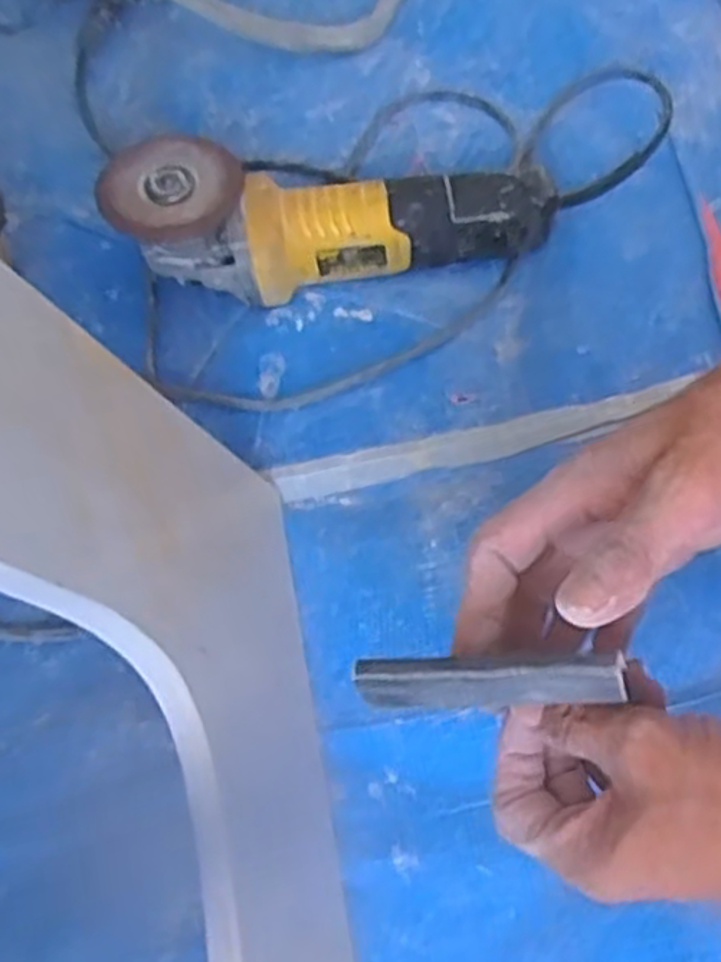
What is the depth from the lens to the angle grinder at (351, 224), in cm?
63.4
